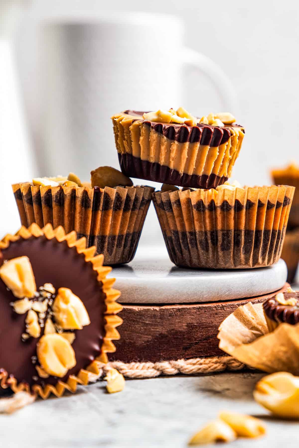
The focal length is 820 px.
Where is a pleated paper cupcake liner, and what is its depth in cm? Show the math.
Position in the image: (225, 226)
Endpoints: (162, 228), (287, 221)
Span in pixels = sqrt((287 - 162)**2 + (228 - 221)**2) = 125 px
True span ~ 4.7 cm
Depth = focal length * true span / span in pixels = 820 * 4.7 / 125 = 30.8 cm
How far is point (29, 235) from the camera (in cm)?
26.7
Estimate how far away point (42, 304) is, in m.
0.264
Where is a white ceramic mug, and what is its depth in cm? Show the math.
Position in the image: (109, 82)
Endpoints: (36, 131), (183, 37)
Span in pixels = sqrt((183 - 36)**2 + (131 - 37)**2) = 174 px
True span ~ 9.8 cm
Depth = focal length * true span / span in pixels = 820 * 9.8 / 174 = 46.2 cm
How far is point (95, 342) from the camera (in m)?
0.270
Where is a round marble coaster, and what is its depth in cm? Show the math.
Position in the image: (190, 282)
Endpoints: (111, 274), (284, 282)
Span in pixels = sqrt((284 - 111)**2 + (282 - 274)**2) = 173 px
True span ~ 6.3 cm
Depth = focal length * true span / span in pixels = 820 * 6.3 / 173 = 29.9 cm
